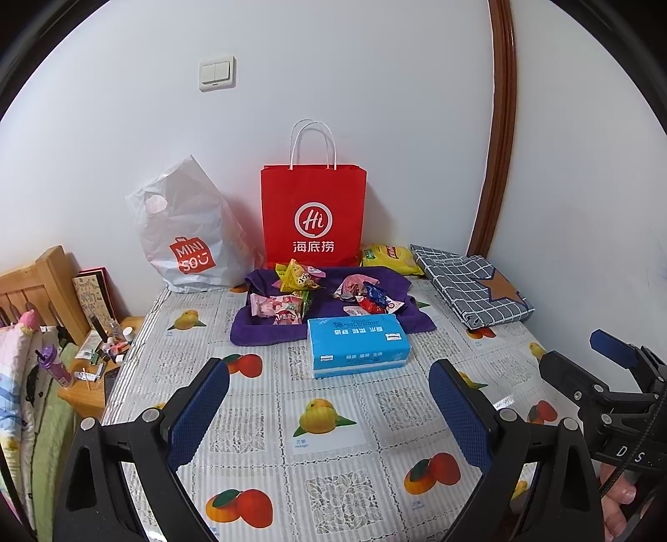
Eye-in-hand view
measured distance the spot at pixel column 367, row 270 to the spot at pixel column 300, row 171 (mm): 289
Euclidean the spot at pixel column 483, row 269–the spot at pixel column 278, row 370 (mm): 650
camera depth of the spot at pixel column 249, row 280 (mm): 569
more distant of the spot at pixel column 301, row 440 / the spot at pixel column 300, row 171: spot at pixel column 300, row 171
camera-to-spot at pixel column 121, row 382 distance (mm): 323
camera depth of the spot at pixel column 367, row 270 (mm): 635
